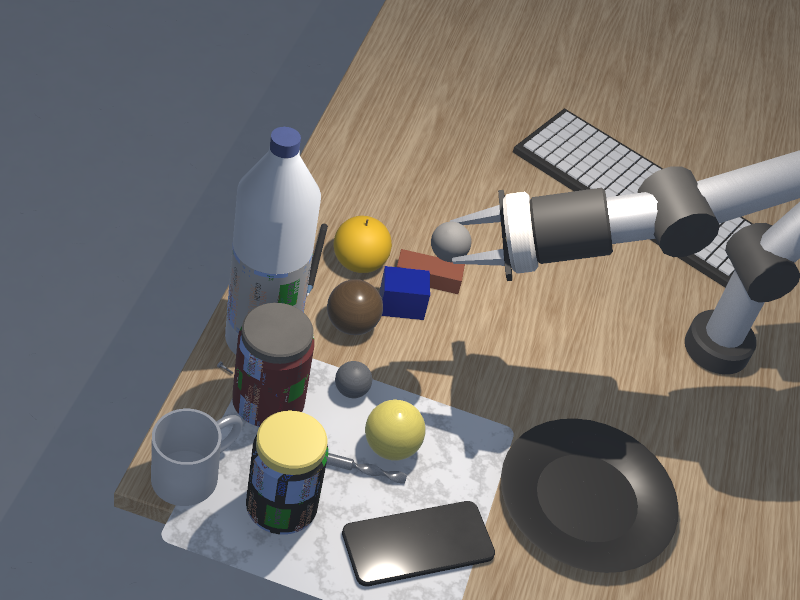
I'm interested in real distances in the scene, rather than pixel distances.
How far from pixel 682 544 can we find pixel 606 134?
0.674 meters

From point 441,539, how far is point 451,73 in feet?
2.673

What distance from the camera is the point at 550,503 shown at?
4.587 feet

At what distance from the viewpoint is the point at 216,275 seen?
8.745ft

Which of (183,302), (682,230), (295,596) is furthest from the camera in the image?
(183,302)

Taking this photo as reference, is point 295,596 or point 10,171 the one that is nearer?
point 295,596

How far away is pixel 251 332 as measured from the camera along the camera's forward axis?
1.332 meters

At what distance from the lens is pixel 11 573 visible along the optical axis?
2141 millimetres

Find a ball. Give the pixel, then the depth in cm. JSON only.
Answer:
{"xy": [450, 241], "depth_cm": 131.3}

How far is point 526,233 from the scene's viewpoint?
1.281 m

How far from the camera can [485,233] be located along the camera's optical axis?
5.502 feet

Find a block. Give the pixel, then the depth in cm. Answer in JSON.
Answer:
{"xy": [437, 268], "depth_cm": 158.3}

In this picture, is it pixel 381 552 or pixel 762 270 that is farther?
pixel 762 270

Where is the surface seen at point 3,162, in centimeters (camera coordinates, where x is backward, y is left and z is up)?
(-279.1, 87.4, 30.3)

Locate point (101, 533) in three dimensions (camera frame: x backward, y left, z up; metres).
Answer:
(-2.218, 0.523, -0.409)

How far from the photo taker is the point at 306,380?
1.380m

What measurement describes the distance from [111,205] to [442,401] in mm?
1482

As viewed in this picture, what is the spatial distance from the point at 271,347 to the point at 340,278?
0.907ft

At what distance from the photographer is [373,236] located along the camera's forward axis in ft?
5.084
